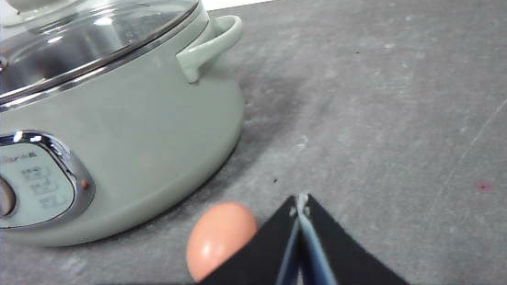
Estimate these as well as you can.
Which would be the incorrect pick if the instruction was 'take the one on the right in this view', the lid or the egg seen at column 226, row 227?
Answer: the lid
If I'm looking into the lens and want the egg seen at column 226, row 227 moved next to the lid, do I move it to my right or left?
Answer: right
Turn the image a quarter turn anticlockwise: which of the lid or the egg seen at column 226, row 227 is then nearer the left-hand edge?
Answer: the lid
